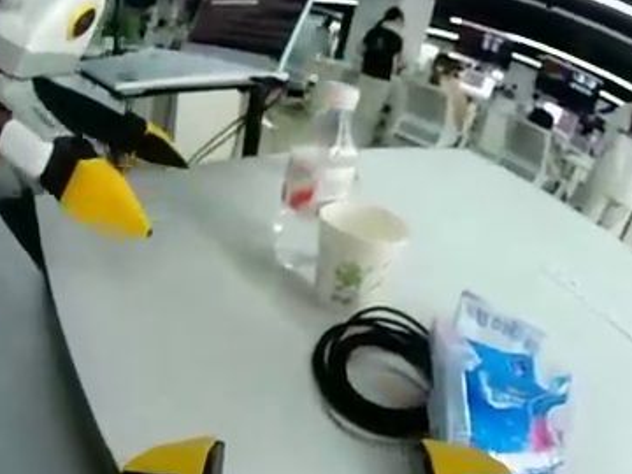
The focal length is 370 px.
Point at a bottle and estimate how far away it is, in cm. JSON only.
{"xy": [322, 164], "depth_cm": 29.4}
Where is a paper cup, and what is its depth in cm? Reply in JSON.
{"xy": [350, 285], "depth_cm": 30.0}
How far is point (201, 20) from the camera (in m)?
0.616
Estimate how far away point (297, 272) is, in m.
0.361
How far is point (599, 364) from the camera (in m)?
0.330
